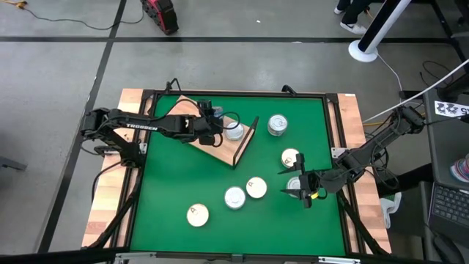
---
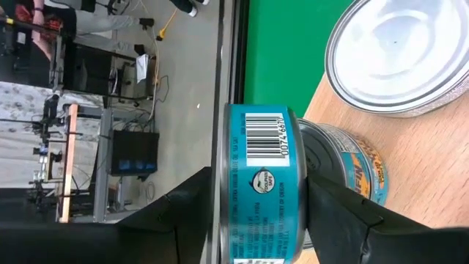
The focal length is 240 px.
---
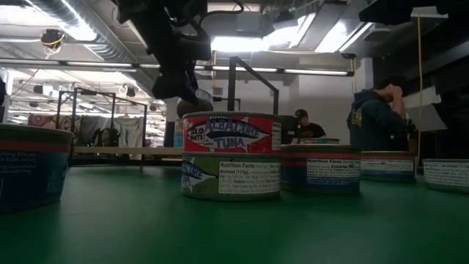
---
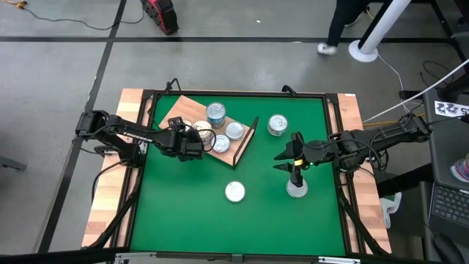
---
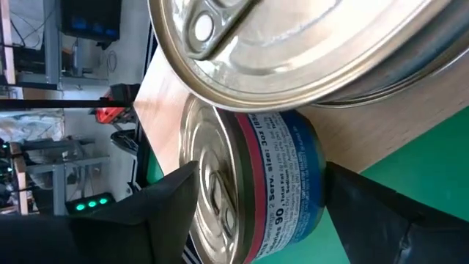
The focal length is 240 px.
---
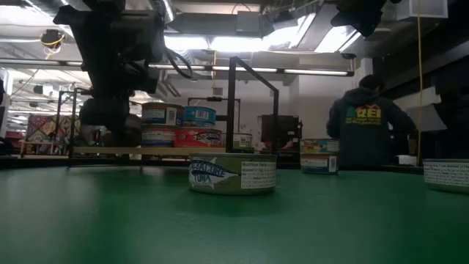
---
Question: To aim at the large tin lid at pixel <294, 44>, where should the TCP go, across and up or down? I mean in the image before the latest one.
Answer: Right by 0 cm, up by 6 cm

